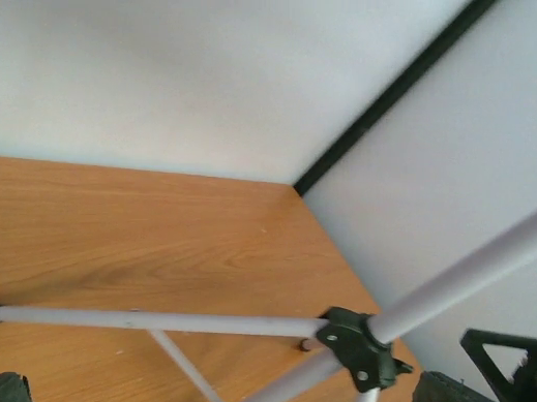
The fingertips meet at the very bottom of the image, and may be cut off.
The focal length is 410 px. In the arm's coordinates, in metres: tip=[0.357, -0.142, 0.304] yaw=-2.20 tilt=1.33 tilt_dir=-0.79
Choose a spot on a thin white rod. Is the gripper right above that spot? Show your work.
Thin white rod: pixel (198, 381)
Where the gripper would land: below the picture
Gap right in the picture ≈ 0.118 m
Gap up in the picture ≈ 0.151 m
Picture right, in the arm's axes = (cos(yaw), sin(yaw)) = (cos(-2.20), sin(-2.20)) = (-0.589, -0.808)
Picture up, in the arm's axes = (-sin(yaw), cos(yaw)) = (0.808, -0.589)
Move = gap right × picture right + gap up × picture up = 0.118 × (-0.589, -0.808) + 0.151 × (0.808, -0.589) = (0.053, -0.184) m
Target = tip + move = (0.357, -0.142) + (0.053, -0.184) = (0.410, -0.326) m
Length of the move = √(0.053² + (-0.184)²) = 0.191 m
Lined up (within 0.02 m)? 0.191 ≥ 0.02, so no
